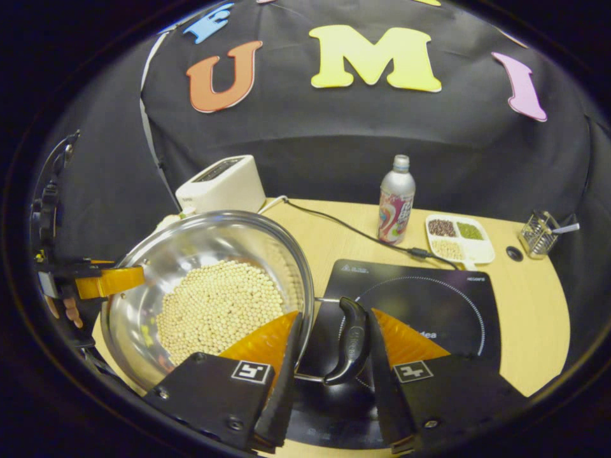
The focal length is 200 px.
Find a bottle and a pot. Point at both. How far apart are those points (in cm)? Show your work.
Bottle: at (396, 200), depth ≈ 35.9 cm
Pot: at (209, 248), depth ≈ 24.2 cm
Offset across the image ≈ 29.9 cm
Depth offset = 35.9 − 24.2 = 11.7 cm
Total distance = √(offset across the image² + depth offset²) = √(29.9² + 11.7²) = 32.1 cm
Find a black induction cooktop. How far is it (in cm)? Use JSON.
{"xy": [437, 305], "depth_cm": 24.8}
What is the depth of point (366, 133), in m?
0.498
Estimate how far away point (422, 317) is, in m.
0.238
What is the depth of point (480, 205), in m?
0.552
